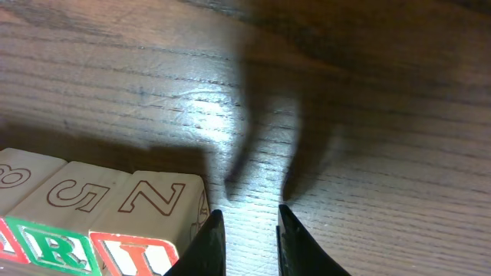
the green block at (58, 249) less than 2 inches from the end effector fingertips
no

